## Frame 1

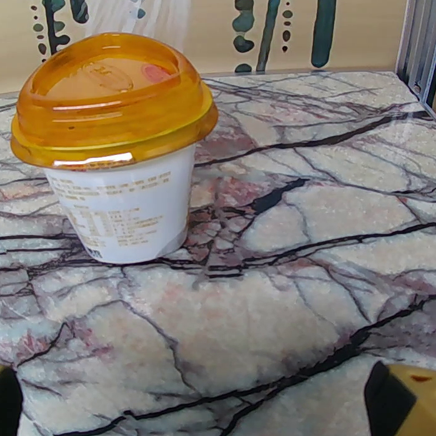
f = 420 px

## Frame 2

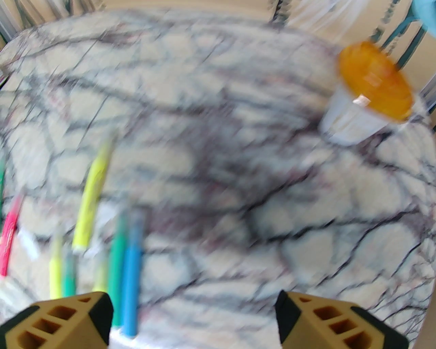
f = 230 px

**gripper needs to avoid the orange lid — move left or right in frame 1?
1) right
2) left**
1)

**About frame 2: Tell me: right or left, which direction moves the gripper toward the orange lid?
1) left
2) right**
2)

